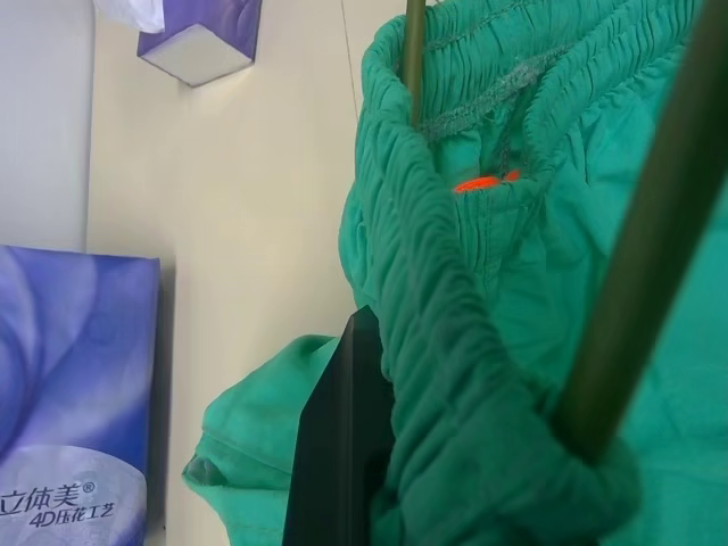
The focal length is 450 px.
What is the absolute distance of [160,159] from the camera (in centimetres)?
45.0

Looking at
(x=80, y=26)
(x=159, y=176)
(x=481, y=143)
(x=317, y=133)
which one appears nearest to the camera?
(x=481, y=143)

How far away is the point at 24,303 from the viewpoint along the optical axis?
32.3cm

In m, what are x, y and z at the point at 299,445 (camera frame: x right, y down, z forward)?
(-0.009, 0.026, 0.067)

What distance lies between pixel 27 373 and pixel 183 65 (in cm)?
28.4

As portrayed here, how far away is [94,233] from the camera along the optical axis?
50.6 cm

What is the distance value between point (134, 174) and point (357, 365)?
0.490 m

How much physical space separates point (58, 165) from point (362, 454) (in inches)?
22.60

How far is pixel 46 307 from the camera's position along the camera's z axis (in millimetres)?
328

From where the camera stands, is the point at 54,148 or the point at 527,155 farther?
the point at 54,148

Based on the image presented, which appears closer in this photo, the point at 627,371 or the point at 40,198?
the point at 627,371

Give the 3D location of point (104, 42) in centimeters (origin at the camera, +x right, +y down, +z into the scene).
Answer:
(-32.8, -29.6, 56.2)

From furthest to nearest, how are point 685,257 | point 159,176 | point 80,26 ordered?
point 80,26 > point 159,176 > point 685,257

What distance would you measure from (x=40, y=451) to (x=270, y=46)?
358 millimetres

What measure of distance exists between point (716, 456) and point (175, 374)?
1.184 feet

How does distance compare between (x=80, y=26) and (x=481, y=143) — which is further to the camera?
(x=80, y=26)

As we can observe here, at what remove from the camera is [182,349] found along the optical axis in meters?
0.378

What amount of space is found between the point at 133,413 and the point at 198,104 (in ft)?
0.936

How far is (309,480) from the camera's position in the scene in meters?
0.062

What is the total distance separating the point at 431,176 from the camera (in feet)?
0.226

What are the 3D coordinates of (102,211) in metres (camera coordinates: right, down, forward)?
(-0.295, -0.073, 0.505)

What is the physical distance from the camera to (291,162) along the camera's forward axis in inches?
13.25

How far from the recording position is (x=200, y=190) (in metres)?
0.402
